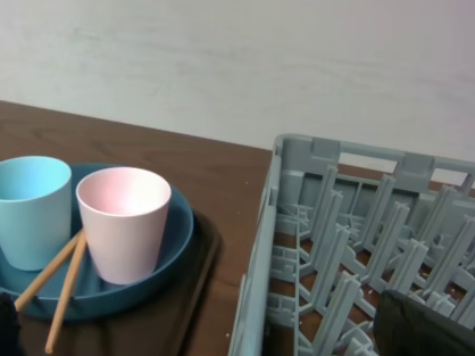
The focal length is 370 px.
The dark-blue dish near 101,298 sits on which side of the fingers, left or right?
left

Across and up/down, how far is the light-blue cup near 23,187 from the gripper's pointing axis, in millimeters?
left: 150 mm, down: 65 mm

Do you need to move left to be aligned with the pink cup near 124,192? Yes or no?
yes

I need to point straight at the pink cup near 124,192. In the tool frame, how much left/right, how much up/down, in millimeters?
left: 57 mm, down: 67 mm

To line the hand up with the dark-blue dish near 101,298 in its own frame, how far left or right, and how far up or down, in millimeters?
left: 63 mm, down: 111 mm

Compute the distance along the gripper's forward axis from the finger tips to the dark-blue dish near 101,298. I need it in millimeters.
137 mm

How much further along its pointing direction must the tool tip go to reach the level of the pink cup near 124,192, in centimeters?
22.5 cm

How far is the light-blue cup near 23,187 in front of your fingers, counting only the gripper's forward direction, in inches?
9.1 in

